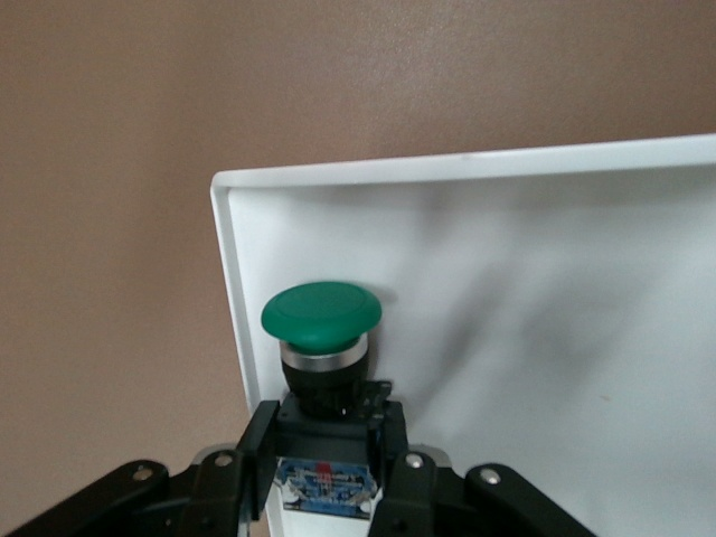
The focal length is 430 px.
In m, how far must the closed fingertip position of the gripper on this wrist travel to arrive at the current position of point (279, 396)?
0.03

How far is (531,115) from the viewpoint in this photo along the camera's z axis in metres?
0.19

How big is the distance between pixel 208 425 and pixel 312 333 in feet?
0.60

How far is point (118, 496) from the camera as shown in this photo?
0.10 metres

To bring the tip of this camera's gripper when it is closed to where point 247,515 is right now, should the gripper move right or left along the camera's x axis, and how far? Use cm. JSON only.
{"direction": "left", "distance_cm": 2.0}

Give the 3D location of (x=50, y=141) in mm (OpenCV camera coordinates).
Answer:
(-171, -71, 237)

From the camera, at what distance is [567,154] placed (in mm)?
126

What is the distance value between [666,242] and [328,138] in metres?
0.15

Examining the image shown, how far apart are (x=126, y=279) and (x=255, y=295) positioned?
12.2 centimetres

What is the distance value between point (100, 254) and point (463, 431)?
223 mm

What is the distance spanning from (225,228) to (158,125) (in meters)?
0.10

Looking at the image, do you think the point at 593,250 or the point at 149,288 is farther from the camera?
the point at 149,288

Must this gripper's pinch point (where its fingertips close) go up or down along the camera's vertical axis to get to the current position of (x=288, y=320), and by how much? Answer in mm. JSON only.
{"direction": "up", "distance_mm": 44}

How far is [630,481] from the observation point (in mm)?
183

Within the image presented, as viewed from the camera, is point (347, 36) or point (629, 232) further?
point (347, 36)

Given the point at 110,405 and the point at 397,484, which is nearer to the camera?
the point at 397,484

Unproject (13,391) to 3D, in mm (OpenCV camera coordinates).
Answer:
(-240, 84, 297)

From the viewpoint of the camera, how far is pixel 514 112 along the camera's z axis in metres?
0.19

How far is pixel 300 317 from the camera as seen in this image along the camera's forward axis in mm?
134

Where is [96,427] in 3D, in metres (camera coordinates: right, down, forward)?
(-0.180, 0.108, 0.292)

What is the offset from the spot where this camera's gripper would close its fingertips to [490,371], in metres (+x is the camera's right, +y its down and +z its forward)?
(0.065, -0.017, 0.016)

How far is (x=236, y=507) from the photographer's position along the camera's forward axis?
0.304 ft

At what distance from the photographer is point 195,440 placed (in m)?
0.28

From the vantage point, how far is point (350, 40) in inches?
7.68

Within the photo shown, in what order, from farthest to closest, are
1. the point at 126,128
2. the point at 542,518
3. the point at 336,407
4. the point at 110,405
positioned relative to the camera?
1. the point at 110,405
2. the point at 126,128
3. the point at 336,407
4. the point at 542,518

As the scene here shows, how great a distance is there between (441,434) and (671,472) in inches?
3.73

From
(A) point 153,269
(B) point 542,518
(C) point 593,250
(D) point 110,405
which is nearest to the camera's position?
(B) point 542,518
